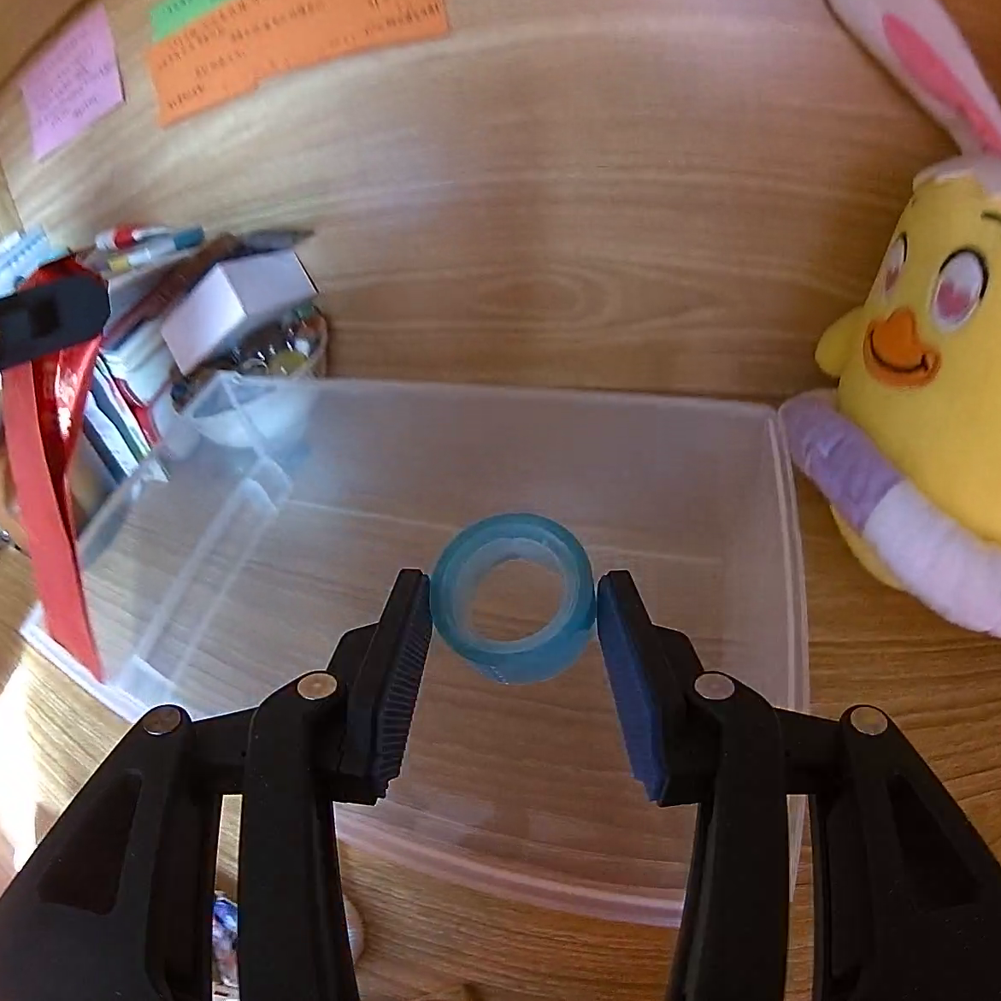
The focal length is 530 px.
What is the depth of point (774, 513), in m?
0.149
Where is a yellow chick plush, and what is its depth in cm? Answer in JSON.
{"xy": [958, 404], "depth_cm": 11.9}
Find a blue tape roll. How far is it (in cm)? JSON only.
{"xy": [498, 539], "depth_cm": 12.8}
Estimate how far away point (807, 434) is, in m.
0.167
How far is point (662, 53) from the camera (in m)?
0.179
